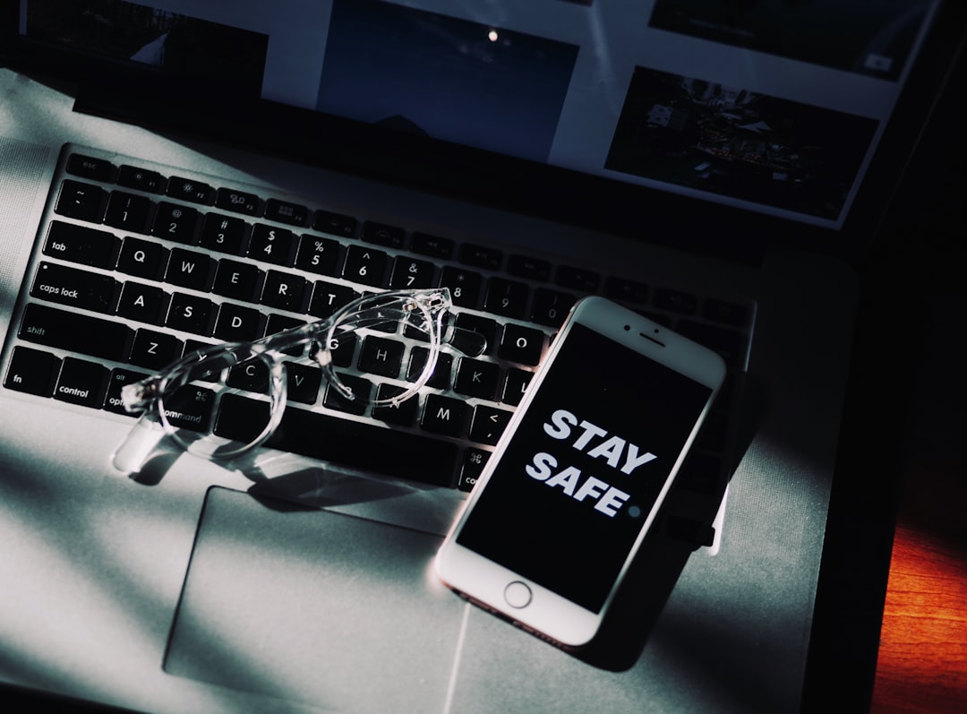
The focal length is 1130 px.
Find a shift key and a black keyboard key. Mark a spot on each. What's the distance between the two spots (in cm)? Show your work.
Shift key: pixel (75, 331), depth ≈ 43.1 cm
Black keyboard key: pixel (345, 441), depth ≈ 43.5 cm
Offset across the image ≈ 11.0 cm
Depth offset = 43.5 - 43.1 = 0.4 cm
Straight-line distance = √(offset across the image² + depth offset²) = √(11.0² + 0.4²) = 11.0 cm
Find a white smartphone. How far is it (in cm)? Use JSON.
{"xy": [581, 471], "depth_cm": 44.1}
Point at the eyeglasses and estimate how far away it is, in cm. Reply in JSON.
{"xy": [301, 360], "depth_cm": 43.6}
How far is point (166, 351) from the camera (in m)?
0.432
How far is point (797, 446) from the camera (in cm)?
45.0
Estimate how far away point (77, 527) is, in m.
0.425
